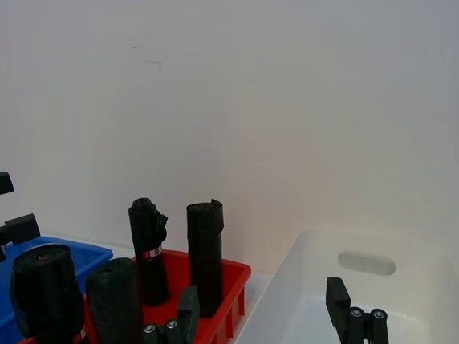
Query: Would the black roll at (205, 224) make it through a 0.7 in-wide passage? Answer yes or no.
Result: No
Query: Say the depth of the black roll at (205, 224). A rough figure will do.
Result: 16 in
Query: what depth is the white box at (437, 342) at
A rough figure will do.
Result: 15 in
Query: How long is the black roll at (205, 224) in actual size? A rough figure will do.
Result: 6 in
